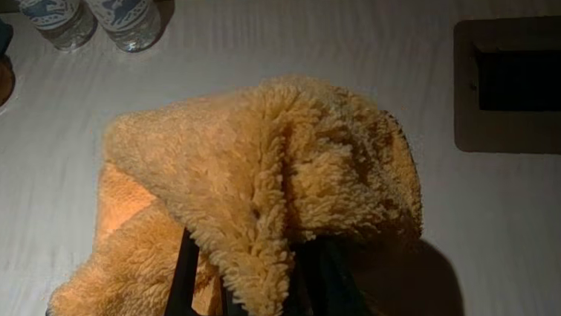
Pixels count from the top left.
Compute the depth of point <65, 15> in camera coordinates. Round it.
The camera is 51 centimeters from point <65, 15>.
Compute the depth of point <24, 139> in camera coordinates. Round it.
The camera is 51 centimeters from point <24, 139>.
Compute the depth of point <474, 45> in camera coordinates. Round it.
The camera is 46 centimeters from point <474, 45>.
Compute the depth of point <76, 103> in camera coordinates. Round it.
The camera is 52 centimeters from point <76, 103>.
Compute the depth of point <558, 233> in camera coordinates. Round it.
The camera is 39 centimeters from point <558, 233>.
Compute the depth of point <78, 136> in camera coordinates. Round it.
The camera is 50 centimeters from point <78, 136>.
